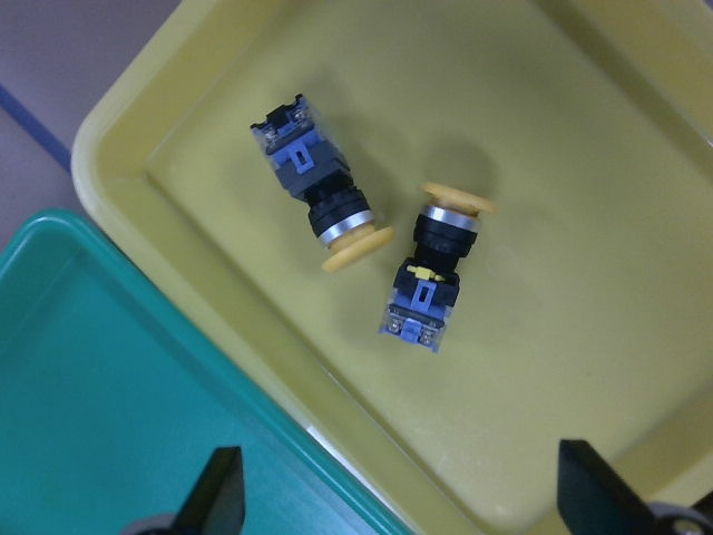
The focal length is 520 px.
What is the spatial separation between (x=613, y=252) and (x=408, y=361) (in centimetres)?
11.4

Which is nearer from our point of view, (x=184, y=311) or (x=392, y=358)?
(x=184, y=311)

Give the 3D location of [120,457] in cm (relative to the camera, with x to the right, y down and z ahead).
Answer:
(-13.9, 11.1, 30.1)

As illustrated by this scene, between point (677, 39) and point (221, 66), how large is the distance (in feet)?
0.684

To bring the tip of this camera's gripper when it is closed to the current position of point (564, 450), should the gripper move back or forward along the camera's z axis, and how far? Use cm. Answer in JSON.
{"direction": "back", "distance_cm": 1.9}

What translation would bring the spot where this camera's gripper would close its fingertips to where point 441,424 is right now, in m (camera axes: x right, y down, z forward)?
(0.032, 0.025, 0.113)

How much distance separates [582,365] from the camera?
0.259 meters

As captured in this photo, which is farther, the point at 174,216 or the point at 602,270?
the point at 174,216

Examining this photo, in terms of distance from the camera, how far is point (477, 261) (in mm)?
261

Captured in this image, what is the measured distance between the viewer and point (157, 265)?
0.830 feet

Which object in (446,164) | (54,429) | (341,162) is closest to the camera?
(341,162)

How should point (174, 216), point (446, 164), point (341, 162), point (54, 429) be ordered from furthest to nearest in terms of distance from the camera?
point (54, 429)
point (174, 216)
point (446, 164)
point (341, 162)

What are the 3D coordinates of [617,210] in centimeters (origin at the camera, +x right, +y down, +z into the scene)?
(12.4, -2.7, 24.8)

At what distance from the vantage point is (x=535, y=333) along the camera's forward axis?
26.0cm

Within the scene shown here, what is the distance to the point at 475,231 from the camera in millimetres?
232

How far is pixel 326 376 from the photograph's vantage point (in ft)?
0.901

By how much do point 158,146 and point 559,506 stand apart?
247 mm

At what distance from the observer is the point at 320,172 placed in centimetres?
22.9

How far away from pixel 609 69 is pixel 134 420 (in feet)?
1.015

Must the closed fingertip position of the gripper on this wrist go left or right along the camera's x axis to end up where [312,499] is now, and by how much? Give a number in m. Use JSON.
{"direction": "left", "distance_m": 0.037}

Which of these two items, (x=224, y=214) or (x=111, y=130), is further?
(x=224, y=214)

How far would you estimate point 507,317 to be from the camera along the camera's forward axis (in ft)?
0.858

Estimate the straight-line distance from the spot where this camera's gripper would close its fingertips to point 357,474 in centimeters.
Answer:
10.2

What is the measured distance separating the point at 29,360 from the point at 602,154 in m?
0.331

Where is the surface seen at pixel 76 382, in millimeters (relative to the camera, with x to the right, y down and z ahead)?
(-163, 67, 299)

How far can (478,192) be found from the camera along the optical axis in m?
0.256

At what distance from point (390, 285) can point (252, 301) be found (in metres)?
0.074
